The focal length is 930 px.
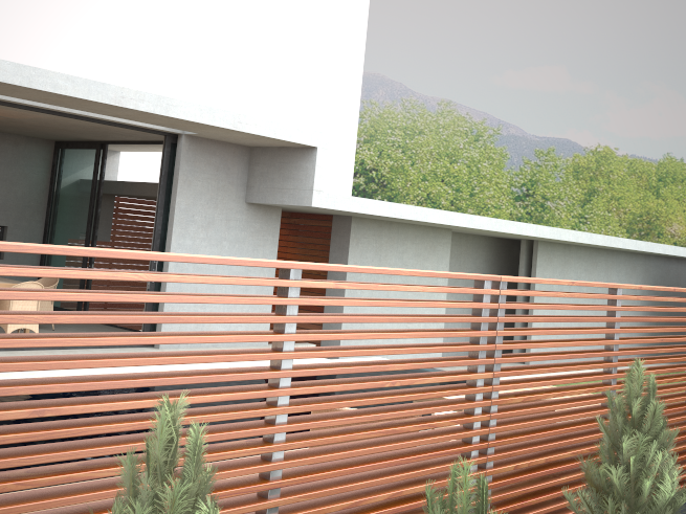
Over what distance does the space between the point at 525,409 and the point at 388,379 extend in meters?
1.48

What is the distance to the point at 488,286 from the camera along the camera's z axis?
5.86 m

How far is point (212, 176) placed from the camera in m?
14.6

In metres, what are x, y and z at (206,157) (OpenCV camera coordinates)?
(-2.14, -1.56, 14.46)

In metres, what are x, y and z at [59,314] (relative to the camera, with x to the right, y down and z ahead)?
(-1.08, 0.22, 3.56)

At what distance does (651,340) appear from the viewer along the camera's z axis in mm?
7750

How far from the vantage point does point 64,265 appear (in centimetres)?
1730

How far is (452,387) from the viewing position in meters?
5.70

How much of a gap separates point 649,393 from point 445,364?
1300 mm

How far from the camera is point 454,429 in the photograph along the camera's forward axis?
18.9 feet

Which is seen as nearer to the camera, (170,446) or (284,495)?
(170,446)

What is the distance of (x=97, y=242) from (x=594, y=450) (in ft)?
46.4

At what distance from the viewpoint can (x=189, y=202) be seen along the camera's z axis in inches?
562

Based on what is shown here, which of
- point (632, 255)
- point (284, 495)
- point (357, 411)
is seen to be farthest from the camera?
point (632, 255)

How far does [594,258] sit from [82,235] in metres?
13.9

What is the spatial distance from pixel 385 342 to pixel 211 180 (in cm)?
554

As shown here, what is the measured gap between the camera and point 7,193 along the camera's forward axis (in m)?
17.2

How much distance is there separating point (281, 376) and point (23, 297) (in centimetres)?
144

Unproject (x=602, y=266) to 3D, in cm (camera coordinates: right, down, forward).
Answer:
(701, 23, 2530)

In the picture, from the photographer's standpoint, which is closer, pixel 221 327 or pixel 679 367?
pixel 679 367

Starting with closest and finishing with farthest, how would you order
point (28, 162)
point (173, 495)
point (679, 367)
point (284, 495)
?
point (173, 495), point (284, 495), point (679, 367), point (28, 162)

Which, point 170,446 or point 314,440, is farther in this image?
point 314,440

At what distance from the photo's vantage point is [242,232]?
598 inches
